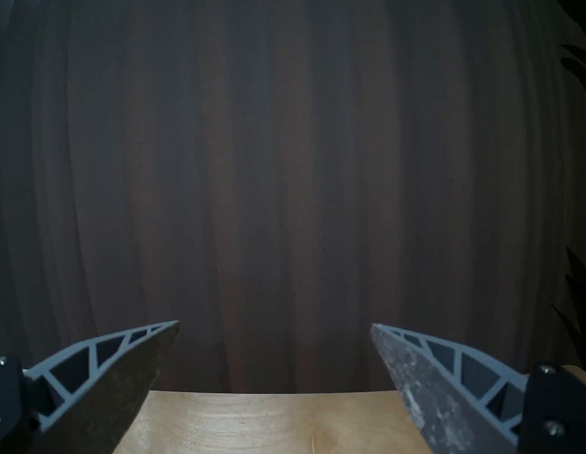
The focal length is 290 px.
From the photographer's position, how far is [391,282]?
2.639ft

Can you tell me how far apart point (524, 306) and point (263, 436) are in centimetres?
91.2

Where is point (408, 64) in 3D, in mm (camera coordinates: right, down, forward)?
(309, -436, 740)

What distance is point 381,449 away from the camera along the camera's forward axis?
0.23 m

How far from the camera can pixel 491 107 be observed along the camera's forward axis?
0.74 meters

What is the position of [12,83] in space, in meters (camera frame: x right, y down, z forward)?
(-1.004, -0.540, 0.792)

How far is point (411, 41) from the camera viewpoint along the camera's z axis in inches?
28.87

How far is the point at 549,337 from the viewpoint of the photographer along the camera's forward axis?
2.594 feet

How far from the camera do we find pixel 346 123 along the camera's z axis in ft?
2.50

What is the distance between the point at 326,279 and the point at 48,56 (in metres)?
1.18

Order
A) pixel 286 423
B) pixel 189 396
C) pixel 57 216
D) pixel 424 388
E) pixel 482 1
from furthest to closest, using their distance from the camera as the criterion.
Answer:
pixel 57 216
pixel 482 1
pixel 189 396
pixel 286 423
pixel 424 388

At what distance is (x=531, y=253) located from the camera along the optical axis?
2.524 feet

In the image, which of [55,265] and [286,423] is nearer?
[286,423]

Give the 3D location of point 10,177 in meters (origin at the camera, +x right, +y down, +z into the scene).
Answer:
(-0.993, -0.191, 0.822)

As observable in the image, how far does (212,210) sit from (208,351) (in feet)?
1.49

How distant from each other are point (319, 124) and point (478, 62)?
0.48m

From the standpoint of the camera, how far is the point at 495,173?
757mm

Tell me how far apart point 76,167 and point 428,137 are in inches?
41.33

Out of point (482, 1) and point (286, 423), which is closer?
point (286, 423)

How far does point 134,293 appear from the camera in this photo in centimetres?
85.6

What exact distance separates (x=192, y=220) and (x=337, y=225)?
41.9 centimetres

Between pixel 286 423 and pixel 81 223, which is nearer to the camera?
pixel 286 423

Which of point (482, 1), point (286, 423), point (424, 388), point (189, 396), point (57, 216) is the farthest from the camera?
point (57, 216)
